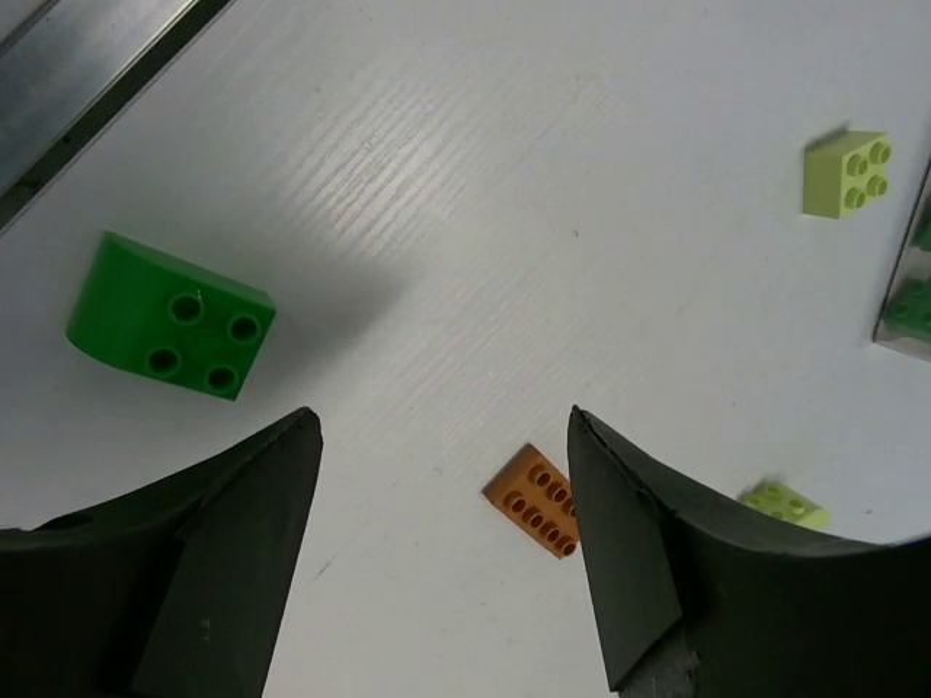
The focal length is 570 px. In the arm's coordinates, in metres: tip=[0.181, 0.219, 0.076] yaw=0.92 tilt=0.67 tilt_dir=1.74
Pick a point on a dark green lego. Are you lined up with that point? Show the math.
Dark green lego: pixel (153, 316)
Spot straight below the gripper: (359, 336)
Error right in the image ≈ -0.062 m
Error up in the image ≈ 0.025 m
Image right, in the arm's axes = (cos(yaw), sin(yaw)) = (cos(0.92), sin(0.92)) = (0.606, 0.796)
Image up, in the arm's axes = (-sin(yaw), cos(yaw)) = (-0.796, 0.606)
Move = error right × image right + error up × image up = -0.062 × (0.606, 0.796) + 0.025 × (-0.796, 0.606) = (-0.057, -0.034) m
Goal = tip + move = (0.181, 0.219) + (-0.057, -0.034) = (0.124, 0.185) m
Distance to move = √((-0.057)² + (-0.034)²) = 0.066 m
Lined up (within 0.02 m)? 0.066 ≥ 0.02, so no
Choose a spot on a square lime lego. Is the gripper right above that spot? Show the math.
Square lime lego: pixel (845, 166)
Spot straight below the gripper: (359, 336)
Error right in the image ≈ 0.230 m
Error up in the image ≈ 0.052 m
Image right, in the arm's axes = (cos(yaw), sin(yaw)) = (cos(0.92), sin(0.92)) = (0.606, 0.796)
Image up, in the arm's axes = (-sin(yaw), cos(yaw)) = (-0.796, 0.606)
Move = error right × image right + error up × image up = 0.230 × (0.606, 0.796) + 0.052 × (-0.796, 0.606) = (0.098, 0.215) m
Goal = tip + move = (0.181, 0.219) + (0.098, 0.215) = (0.279, 0.434) m
Distance to move = √(0.098² + 0.215²) = 0.236 m
Lined up (within 0.02 m)? 0.236 ≥ 0.02, so no
